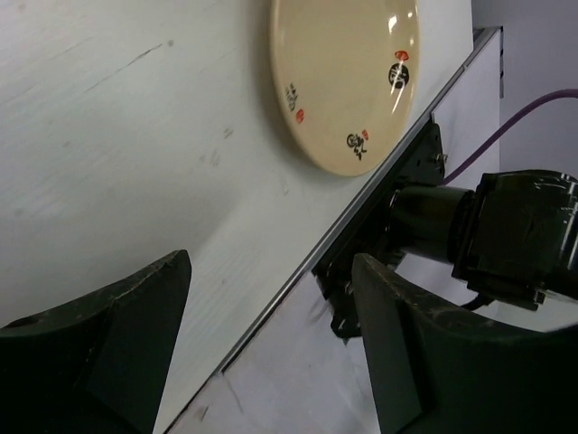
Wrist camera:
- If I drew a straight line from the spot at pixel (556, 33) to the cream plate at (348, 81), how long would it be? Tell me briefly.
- Roughly 12.7 inches in a straight line.
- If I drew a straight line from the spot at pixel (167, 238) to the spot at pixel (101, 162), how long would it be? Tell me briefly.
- Roughly 1.8 inches in a straight line.
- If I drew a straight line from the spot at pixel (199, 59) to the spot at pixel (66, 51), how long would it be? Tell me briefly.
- Roughly 2.2 inches in a straight line.
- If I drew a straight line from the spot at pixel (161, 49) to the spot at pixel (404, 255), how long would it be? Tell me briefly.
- Roughly 11.5 inches in a straight line.
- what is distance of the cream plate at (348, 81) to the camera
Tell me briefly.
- The camera is 9.5 inches from the cream plate at (348, 81).
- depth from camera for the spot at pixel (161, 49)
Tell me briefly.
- Its depth is about 5.8 inches.
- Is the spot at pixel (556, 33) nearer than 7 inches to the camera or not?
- No
